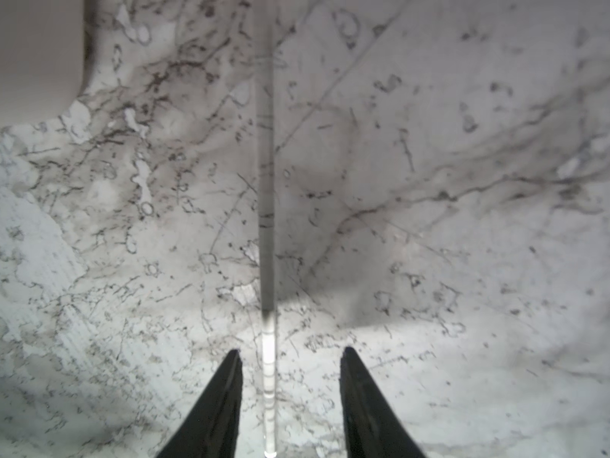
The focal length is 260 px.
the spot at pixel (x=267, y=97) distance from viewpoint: 8.0 cm
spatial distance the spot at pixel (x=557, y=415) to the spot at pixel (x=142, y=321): 18.7 cm
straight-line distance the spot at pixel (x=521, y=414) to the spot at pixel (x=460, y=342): 4.6 cm
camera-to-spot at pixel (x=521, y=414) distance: 12.0 cm
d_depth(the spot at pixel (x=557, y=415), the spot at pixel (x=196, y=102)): 3.6 cm
